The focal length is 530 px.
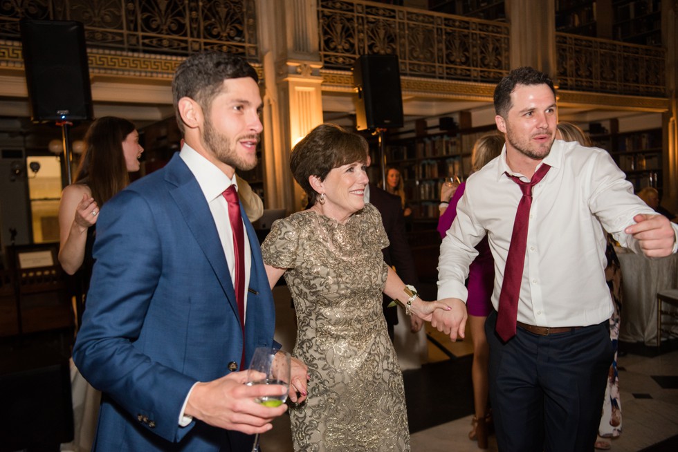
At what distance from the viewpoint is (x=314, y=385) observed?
2.03m

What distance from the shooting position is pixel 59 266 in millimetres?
6914

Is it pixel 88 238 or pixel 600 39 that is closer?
pixel 88 238

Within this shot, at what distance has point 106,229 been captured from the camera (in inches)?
44.5

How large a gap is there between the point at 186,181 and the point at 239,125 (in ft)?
0.60

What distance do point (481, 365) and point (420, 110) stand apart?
8182 millimetres

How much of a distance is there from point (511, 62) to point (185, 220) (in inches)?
372

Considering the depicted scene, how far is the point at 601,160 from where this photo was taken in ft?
6.07

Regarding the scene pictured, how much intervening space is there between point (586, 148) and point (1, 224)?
11804 millimetres

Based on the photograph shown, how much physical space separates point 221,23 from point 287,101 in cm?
140

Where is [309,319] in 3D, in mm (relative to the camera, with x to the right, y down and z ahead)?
(-116, 370, 2092)

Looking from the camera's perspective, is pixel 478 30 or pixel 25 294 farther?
pixel 478 30

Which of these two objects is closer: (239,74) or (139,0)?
(239,74)

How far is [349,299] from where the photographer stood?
6.79 ft

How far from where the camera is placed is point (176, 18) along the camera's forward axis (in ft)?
22.4

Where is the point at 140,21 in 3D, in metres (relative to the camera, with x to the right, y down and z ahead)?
(-2.45, -2.53, 6.55)

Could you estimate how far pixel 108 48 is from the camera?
6.54 metres

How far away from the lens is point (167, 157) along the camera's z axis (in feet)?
31.2

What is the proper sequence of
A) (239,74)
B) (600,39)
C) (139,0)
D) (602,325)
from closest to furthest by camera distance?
(239,74) < (602,325) < (139,0) < (600,39)

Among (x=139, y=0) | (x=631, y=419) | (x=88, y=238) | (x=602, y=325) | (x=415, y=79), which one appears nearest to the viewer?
(x=602, y=325)

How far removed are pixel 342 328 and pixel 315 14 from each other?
6074 millimetres

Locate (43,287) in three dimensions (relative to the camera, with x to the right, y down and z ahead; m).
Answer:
(-3.77, 0.79, 6.78)

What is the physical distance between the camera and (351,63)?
26.0 feet
